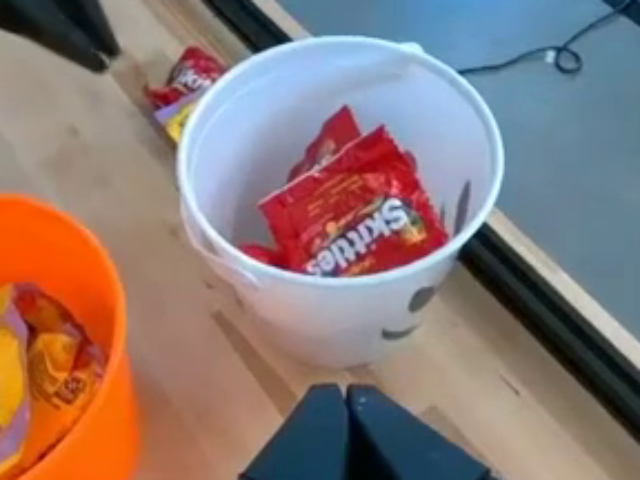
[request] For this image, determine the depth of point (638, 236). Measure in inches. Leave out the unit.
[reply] 58.9
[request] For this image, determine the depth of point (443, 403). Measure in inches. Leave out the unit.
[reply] 15.1
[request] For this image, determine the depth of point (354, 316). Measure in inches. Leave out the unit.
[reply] 12.9
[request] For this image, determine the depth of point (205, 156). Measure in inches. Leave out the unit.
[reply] 14.1
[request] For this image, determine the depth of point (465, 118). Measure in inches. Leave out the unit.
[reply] 13.9
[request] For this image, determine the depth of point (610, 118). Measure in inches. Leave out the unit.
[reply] 66.4
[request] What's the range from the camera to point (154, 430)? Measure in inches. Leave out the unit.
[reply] 14.7
